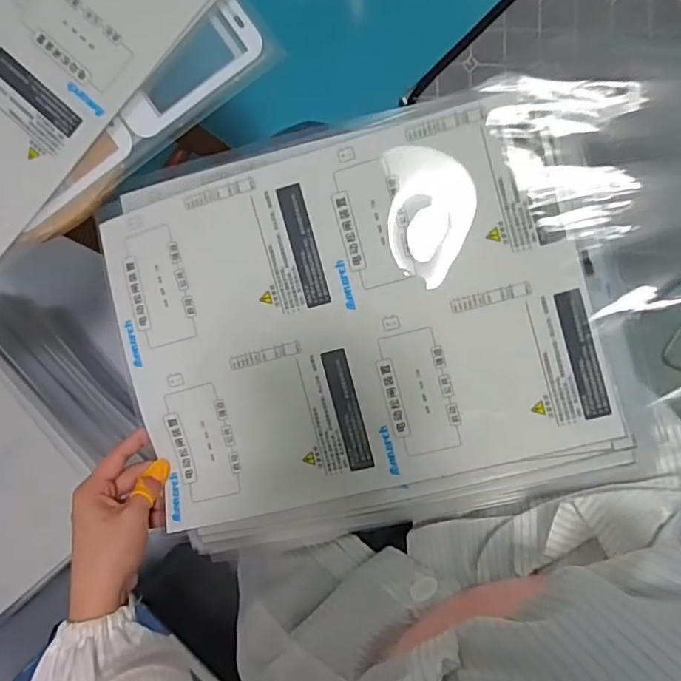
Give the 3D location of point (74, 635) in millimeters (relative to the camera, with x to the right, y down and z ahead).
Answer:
(-188, 206, 379)

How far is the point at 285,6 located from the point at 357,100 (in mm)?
240

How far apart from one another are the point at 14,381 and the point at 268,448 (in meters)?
0.564

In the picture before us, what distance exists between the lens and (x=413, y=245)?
437mm

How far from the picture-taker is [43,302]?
1.005m

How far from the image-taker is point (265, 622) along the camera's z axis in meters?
0.470

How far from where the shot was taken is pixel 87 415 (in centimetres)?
89.6

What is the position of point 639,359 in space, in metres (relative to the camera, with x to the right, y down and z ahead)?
(0.327, 0.020, 0.644)

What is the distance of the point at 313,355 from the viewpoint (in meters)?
0.452

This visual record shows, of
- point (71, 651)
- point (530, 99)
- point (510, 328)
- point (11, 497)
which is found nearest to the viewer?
point (71, 651)

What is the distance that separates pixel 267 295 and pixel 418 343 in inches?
5.03

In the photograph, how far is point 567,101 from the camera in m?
0.424

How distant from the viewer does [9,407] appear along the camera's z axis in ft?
2.633

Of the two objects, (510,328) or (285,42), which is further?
(285,42)

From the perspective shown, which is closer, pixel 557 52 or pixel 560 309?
pixel 560 309

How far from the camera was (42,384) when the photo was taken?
2.801 feet

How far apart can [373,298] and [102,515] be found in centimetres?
27.0

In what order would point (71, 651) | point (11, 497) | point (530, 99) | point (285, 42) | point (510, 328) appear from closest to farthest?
point (71, 651), point (530, 99), point (510, 328), point (11, 497), point (285, 42)

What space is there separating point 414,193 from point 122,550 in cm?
35.3

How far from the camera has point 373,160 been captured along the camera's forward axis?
431mm

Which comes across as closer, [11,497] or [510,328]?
[510,328]

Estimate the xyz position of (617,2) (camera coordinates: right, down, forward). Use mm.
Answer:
(279, -347, 582)

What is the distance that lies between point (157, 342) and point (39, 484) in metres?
0.516
